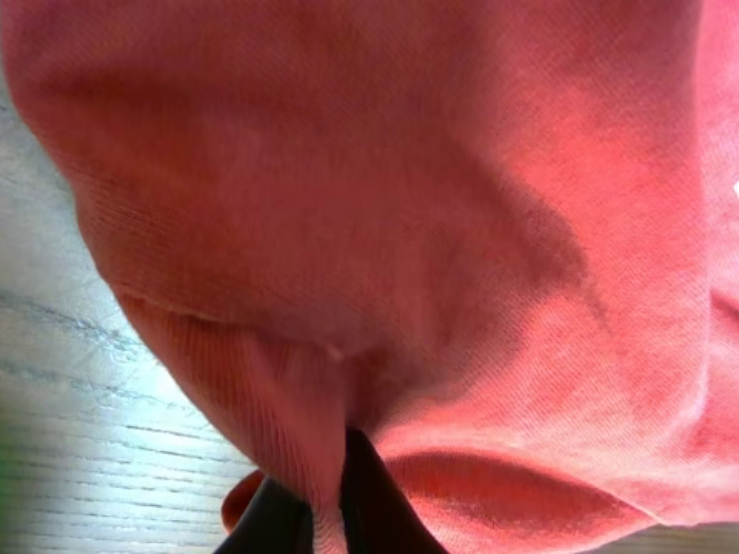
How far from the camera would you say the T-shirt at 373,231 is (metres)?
0.098 m
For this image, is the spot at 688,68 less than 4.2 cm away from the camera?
Nope
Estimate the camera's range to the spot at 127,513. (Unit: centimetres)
13.4 cm
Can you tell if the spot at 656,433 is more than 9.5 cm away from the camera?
Yep
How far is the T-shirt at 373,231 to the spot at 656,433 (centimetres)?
11.5 cm
